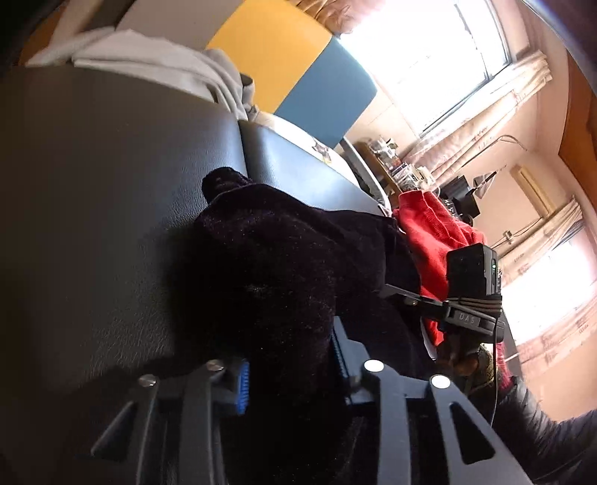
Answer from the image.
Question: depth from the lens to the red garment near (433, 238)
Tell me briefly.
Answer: Maybe 0.448 metres.

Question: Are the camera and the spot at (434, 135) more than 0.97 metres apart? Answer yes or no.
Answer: yes

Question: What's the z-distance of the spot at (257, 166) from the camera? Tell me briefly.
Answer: I'd estimate 0.277 metres.

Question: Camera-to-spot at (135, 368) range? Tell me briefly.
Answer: Maybe 0.084 metres.

